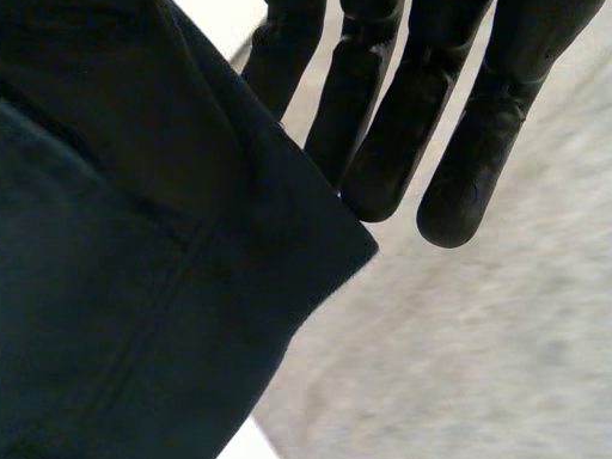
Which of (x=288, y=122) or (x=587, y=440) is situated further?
(x=288, y=122)

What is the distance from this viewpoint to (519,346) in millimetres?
602

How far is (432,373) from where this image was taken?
64.4 cm

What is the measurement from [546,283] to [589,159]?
174 millimetres

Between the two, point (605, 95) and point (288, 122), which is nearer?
point (605, 95)

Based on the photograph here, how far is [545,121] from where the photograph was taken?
0.655 m

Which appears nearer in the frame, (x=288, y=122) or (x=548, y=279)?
(x=548, y=279)

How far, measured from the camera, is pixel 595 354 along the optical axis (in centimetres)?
56.2

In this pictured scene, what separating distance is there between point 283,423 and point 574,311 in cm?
44.2

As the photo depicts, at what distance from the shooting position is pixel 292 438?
714 millimetres

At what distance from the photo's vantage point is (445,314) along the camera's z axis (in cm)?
65.4

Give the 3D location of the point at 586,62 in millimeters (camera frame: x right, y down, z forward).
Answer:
(388, -231, 650)

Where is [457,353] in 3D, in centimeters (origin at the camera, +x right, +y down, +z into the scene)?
(20.5, 16.8, 63.6)

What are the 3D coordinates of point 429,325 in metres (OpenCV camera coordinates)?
(0.174, 0.135, 0.662)

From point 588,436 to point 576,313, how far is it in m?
0.143

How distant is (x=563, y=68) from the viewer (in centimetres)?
66.2

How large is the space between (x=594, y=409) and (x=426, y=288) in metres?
0.245

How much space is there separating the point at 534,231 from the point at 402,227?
0.182 m

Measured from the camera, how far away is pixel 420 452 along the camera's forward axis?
626 millimetres

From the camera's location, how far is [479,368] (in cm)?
61.7

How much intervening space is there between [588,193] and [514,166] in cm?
9.9
